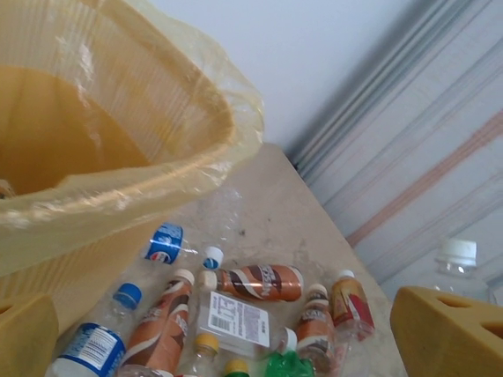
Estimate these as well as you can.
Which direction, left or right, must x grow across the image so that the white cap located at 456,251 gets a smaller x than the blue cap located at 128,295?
left

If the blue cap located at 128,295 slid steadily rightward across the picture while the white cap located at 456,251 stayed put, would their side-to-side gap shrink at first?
yes

